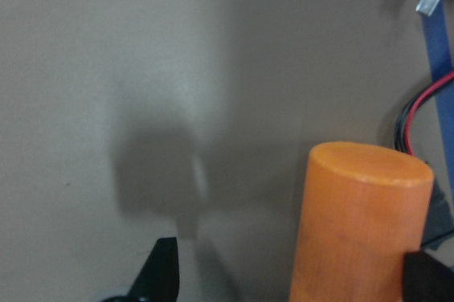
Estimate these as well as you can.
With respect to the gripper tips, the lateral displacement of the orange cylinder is 0.023 metres to the right.
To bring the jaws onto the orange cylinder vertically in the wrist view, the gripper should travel 0.035 metres up.
